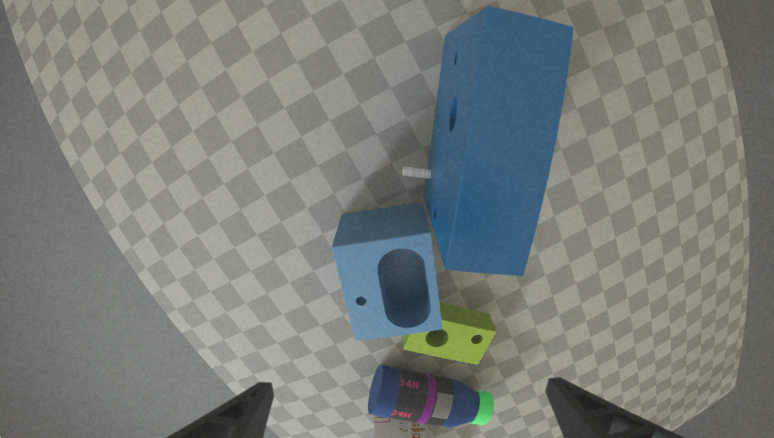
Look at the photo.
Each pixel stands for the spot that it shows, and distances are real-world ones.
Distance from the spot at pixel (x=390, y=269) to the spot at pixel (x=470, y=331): 3 in
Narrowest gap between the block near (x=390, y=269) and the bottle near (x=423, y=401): 2 in
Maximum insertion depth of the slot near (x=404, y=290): 1 in
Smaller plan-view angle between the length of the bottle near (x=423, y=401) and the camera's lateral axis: 17°
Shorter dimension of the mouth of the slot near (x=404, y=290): 1 in
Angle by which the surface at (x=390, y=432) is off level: 90°
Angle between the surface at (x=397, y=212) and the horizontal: 90°
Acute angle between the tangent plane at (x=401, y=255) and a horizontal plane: 0°
